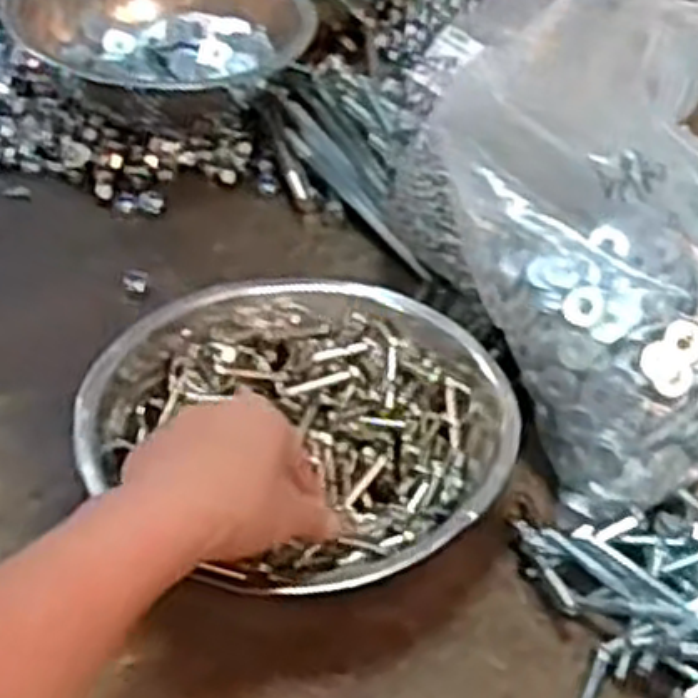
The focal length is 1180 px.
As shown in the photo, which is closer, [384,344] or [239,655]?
[239,655]

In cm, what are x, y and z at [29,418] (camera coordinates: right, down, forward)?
(-18.2, 4.1, 69.3)

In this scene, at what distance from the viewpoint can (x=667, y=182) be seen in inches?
25.92

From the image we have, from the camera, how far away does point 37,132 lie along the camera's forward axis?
0.90 m

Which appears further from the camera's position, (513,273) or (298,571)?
(513,273)

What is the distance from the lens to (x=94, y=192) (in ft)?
2.82

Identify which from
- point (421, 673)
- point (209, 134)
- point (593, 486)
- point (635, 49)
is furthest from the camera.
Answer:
point (209, 134)

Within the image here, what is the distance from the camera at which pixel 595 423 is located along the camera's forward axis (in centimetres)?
62.1

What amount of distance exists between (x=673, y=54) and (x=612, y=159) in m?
0.10

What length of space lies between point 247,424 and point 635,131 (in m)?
0.31

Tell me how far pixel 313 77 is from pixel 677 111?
347 millimetres

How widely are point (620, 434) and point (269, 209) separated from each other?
0.35m

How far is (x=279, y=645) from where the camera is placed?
0.57 metres

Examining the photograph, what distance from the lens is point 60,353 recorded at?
73.7cm

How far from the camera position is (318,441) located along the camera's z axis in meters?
0.64

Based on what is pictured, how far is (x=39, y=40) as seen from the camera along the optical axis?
89.0cm

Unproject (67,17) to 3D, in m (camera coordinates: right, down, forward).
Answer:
(-0.203, -0.240, 0.900)

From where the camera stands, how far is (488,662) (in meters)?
0.57

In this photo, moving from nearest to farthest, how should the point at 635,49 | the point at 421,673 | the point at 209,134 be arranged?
the point at 421,673 < the point at 635,49 < the point at 209,134

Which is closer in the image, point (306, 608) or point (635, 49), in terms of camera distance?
point (306, 608)

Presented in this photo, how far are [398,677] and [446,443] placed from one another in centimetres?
14.0

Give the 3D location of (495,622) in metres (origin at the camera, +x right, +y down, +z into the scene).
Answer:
(0.074, 0.139, 0.588)

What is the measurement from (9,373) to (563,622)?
0.36 meters
